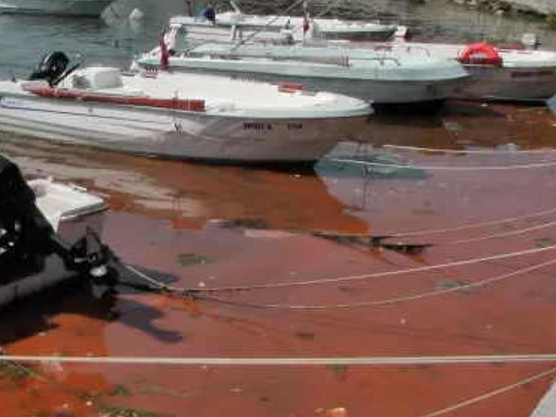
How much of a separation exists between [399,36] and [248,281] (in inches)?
608

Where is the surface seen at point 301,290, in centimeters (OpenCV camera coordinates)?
(22, 77, 927)

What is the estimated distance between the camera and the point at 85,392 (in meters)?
7.29

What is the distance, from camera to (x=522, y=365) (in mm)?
7630

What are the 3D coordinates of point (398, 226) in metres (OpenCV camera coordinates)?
(1.39, 0.21, 11.41)

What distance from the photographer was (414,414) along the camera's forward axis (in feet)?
22.5

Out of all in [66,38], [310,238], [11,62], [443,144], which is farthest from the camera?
[66,38]

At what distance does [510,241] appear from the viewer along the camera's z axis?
35.1 feet

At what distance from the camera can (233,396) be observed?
7.15 m

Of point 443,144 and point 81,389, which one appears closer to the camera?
point 81,389

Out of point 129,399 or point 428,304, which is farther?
point 428,304

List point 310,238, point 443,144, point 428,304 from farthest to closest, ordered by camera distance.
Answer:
point 443,144, point 310,238, point 428,304

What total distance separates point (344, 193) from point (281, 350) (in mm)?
5122

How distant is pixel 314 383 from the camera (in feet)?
24.1

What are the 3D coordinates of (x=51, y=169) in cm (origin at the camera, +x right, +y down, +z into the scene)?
(-319, -55, 1410)

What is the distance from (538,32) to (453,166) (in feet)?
58.0

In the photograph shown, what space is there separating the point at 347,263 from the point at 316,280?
2.08ft

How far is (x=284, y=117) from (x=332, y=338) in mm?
5434

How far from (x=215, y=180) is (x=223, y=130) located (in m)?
0.69

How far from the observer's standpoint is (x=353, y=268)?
9.96 metres

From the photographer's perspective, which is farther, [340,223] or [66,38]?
[66,38]

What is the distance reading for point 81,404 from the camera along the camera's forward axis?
7.10 metres

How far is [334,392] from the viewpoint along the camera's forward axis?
23.6 feet
